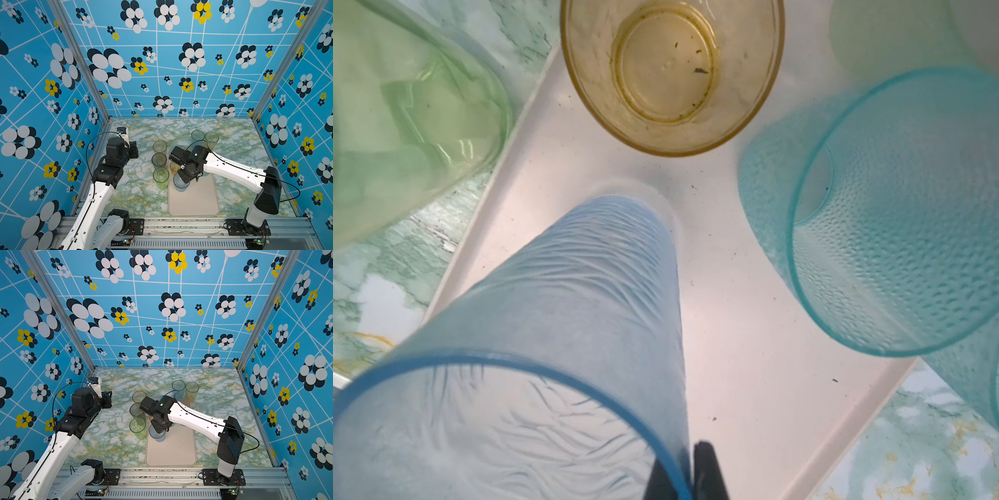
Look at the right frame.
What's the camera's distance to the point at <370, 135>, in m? Approximately 0.087 m.
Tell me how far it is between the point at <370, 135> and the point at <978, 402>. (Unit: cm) Approximately 19.6 cm.
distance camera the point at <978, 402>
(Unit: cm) Approximately 13.3 cm.
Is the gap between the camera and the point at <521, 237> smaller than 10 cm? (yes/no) No.
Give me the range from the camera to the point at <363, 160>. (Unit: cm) Approximately 8.6 cm.
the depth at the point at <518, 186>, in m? Approximately 0.212 m.
